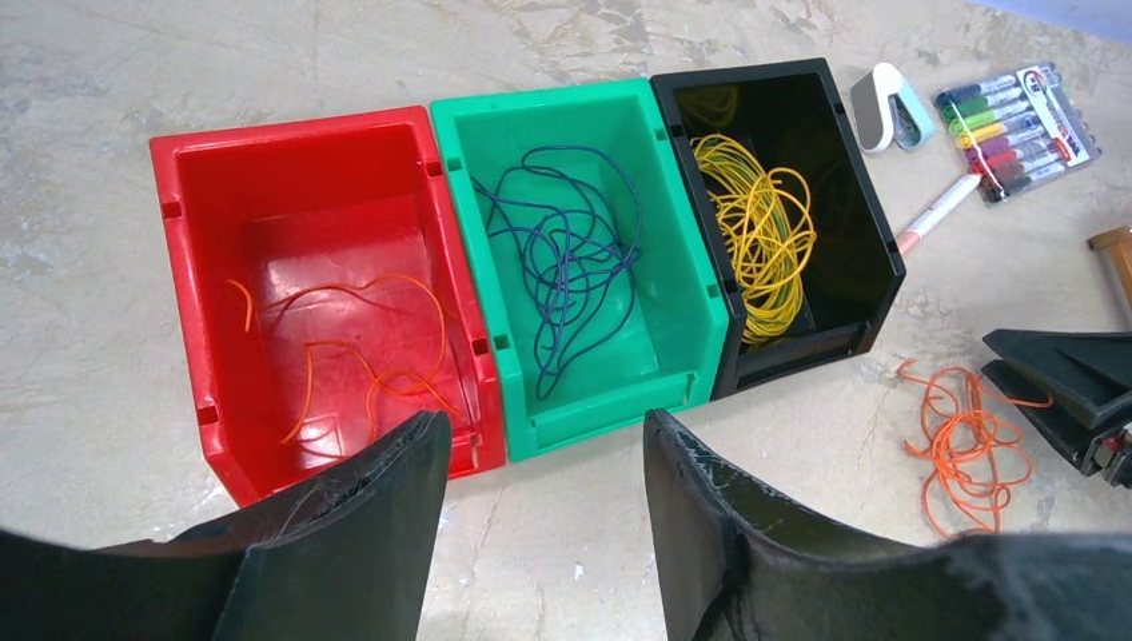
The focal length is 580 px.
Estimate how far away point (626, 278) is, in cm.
36.8
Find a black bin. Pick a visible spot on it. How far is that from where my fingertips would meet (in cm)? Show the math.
Where the fingertips would meet: pixel (544, 423), depth: about 14.8 cm
Black bin: pixel (772, 106), depth: about 37.2 cm
Forward = object depth - fingertip depth = 37.2 - 14.8 = 22.4 cm
Right of the fingertips: about 13.7 cm
Down from the fingertips: about -16.8 cm
Straight-line distance = sqrt(forward^2 + right^2 + down^2) = sqrt(22.4^2 + 13.7^2 + (-16.8)^2) = 31.2 cm
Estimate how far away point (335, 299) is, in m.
0.32
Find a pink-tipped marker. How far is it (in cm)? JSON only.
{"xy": [960, 190], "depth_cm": 44.7}
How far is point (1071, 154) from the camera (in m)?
0.48
